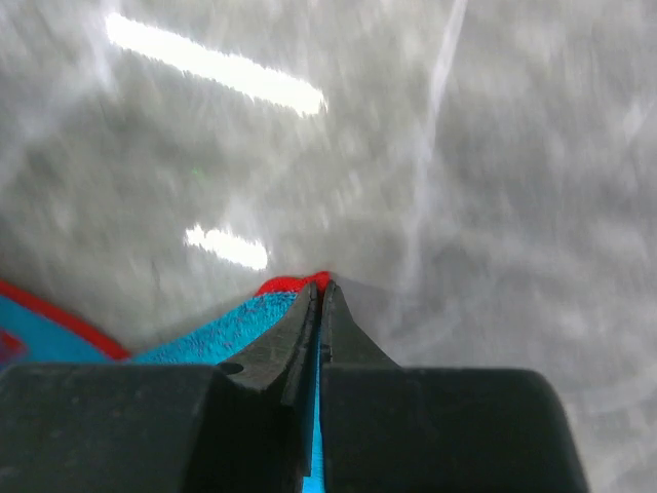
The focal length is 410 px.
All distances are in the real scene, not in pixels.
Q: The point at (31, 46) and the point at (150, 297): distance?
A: Straight line: 0.096 meters.
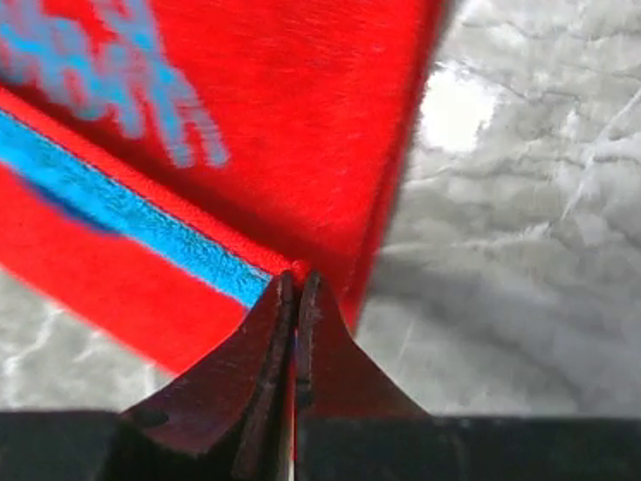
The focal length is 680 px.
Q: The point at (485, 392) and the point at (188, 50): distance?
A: Straight line: 0.106 meters.
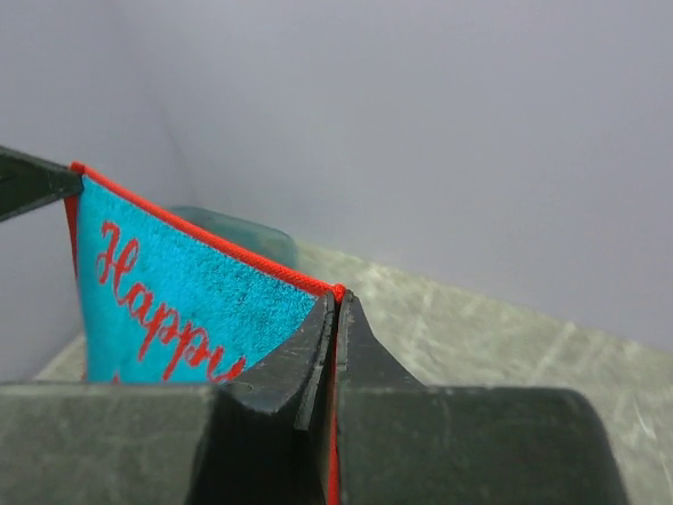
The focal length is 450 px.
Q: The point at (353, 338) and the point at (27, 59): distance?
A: Straight line: 0.826 meters.
